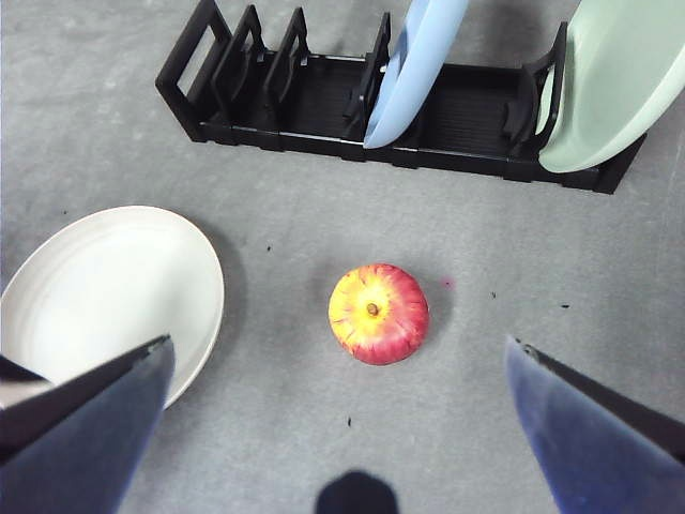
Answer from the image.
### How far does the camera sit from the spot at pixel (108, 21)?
about 597 mm

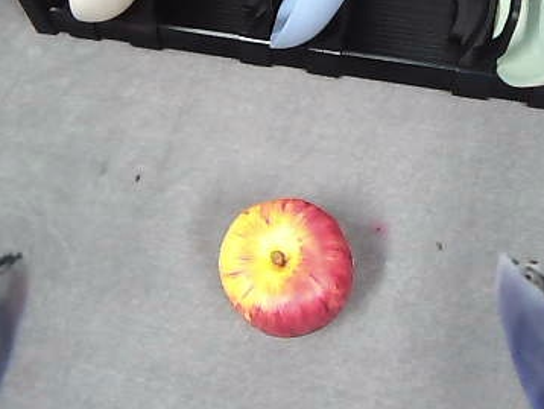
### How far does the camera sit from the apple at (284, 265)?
about 353 mm

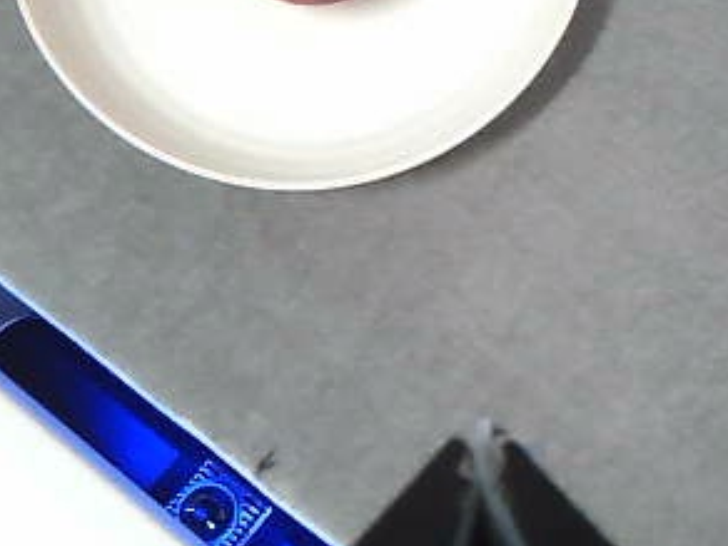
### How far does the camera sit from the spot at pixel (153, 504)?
about 384 mm

